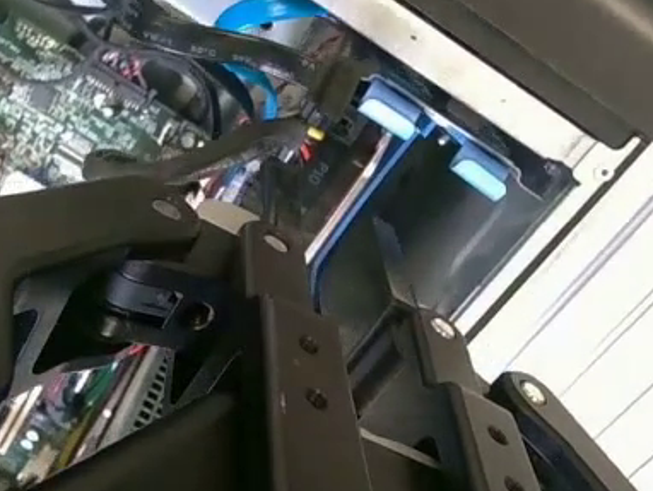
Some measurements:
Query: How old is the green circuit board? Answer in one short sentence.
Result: The photo can't show how old the board is.
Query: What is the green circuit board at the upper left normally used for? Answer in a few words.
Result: Connecting and running electronic components
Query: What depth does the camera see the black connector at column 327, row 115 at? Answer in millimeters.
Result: 152 mm
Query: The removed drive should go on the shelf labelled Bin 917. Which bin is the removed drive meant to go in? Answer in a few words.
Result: Bin 917
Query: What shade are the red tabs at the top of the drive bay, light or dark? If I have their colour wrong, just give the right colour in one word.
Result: Blue
